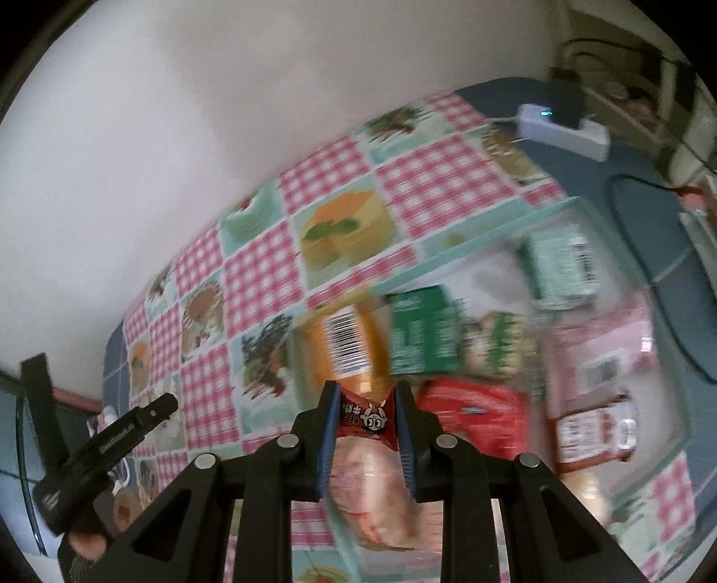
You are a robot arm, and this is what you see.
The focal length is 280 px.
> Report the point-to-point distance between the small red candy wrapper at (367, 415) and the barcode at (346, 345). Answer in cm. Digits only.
8.9
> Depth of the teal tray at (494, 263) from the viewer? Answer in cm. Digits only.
21.3
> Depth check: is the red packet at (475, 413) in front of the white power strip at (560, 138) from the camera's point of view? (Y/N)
Y.
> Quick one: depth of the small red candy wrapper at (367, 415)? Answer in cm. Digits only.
10.7
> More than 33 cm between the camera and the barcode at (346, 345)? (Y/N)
N.
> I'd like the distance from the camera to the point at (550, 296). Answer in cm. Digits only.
16.4
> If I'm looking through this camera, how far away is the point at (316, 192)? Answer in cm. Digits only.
32.6
